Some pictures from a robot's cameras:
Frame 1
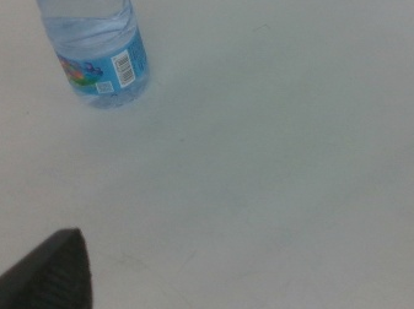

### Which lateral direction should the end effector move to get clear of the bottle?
Right

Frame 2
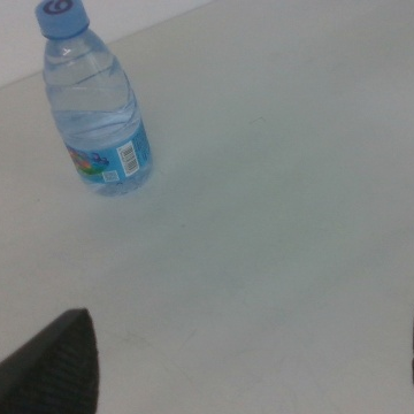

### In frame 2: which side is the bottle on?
Left

